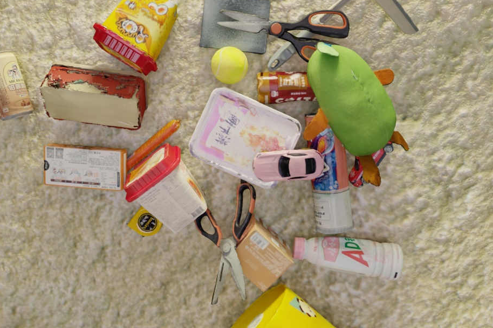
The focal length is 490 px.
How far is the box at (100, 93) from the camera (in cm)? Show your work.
Opposite edges: (39, 88), (147, 103)
Real size parallel to the image plane ≈ 18.8 cm
Size in pixels = √((147 - 39)² + (103 - 88)²) = 109 px
Depth = focal length · real size / size in pixels = 490 · 18.8 / 109 = 84.5 cm
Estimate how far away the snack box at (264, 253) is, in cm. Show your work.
Opposite edges: (245, 228), (288, 268)
Real size parallel to the image plane ≈ 10.7 cm
Size in pixels = √((288 - 245)² + (268 - 228)²) = 59 px
Depth = focal length · real size / size in pixels = 490 · 10.7 / 59 = 88.9 cm
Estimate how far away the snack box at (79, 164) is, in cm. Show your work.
Opposite edges: (43, 164), (126, 170)
Real size parallel to the image plane ≈ 15.1 cm
Size in pixels = √((126 - 43)² + (170 - 164)²) = 83 px
Depth = focal length · real size / size in pixels = 490 · 15.1 / 83 = 89.1 cm
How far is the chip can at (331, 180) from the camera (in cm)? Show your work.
Opposite edges: (326, 128), (336, 234)
Real size parallel to the image plane ≈ 19.3 cm
Size in pixels = √((336 - 326)² + (234 - 128)²) = 106 px
Depth = focal length · real size / size in pixels = 490 · 19.3 / 106 = 89.2 cm
